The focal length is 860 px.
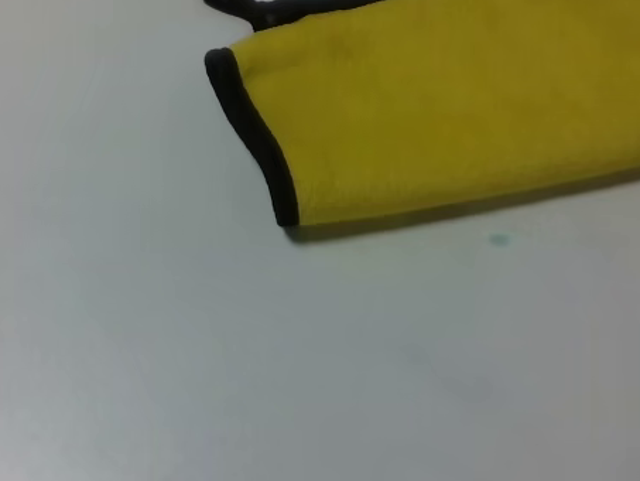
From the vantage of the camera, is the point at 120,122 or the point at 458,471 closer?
the point at 458,471

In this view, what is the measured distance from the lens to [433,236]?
394 mm

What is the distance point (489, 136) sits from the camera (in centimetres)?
37.8

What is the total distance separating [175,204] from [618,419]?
0.698 ft

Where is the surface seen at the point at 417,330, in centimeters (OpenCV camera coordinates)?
(4.1, 3.8, 36.5)

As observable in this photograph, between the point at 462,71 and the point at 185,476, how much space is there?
0.701ft

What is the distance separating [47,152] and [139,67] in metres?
0.072

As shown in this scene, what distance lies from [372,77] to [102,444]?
19.8 cm

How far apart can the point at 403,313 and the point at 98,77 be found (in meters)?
0.213

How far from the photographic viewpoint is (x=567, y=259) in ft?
1.269

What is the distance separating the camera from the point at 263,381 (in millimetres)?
351

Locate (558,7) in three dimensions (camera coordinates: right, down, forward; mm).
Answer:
(113, -110, 410)

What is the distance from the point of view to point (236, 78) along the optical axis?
0.395 metres

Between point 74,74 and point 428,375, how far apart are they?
250 mm

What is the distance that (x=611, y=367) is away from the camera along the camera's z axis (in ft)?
1.165

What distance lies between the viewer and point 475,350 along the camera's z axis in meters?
0.360

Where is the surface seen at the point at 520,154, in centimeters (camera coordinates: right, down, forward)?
(8.7, -3.7, 37.4)

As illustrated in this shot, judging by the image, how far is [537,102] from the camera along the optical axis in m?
0.385

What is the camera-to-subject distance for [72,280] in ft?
1.245
